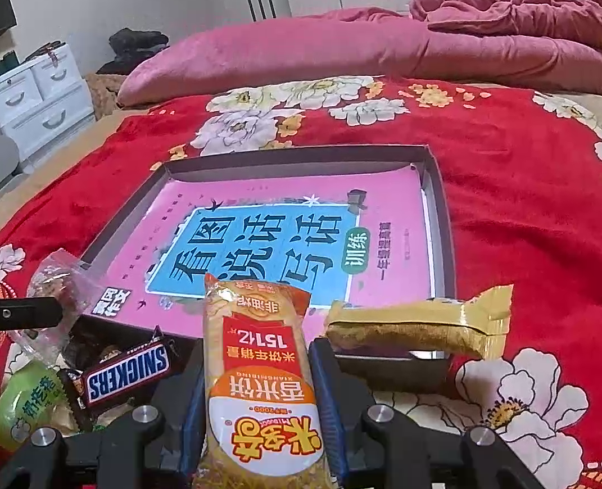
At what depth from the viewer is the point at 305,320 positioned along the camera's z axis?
0.22 metres

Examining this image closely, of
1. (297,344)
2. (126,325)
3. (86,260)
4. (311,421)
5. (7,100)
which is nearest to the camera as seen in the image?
(311,421)

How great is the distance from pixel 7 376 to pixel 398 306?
29.9 centimetres

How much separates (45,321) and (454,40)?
75.0cm

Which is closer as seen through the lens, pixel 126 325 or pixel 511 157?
pixel 126 325

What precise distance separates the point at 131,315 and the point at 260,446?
21.5 centimetres

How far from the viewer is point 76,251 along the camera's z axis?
34.9cm

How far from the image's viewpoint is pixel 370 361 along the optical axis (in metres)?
0.16

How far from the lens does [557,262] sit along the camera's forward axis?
214 millimetres

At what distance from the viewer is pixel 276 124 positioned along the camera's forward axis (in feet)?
1.44

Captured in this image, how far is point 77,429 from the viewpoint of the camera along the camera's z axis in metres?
0.16

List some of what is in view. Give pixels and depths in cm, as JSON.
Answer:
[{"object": "folded pink quilt", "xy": [381, 46], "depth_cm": 59.4}, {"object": "pink book", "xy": [381, 203], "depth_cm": 30.0}, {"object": "shallow dark tray", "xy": [441, 203], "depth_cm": 25.5}, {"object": "gold-wrapped bar", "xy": [415, 327], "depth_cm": 15.4}, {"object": "green packet", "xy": [27, 406], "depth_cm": 15.8}, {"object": "bed", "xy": [550, 214], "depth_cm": 23.9}]

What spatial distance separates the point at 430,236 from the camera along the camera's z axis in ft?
0.84

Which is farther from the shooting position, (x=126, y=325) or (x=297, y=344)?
(x=126, y=325)

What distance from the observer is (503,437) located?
133mm

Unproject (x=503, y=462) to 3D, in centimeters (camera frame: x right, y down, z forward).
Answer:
(4.9, 4.9, 5.8)

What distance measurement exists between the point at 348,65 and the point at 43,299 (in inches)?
24.81

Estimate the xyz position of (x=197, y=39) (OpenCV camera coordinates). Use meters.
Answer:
(-0.250, -0.529, 0.743)
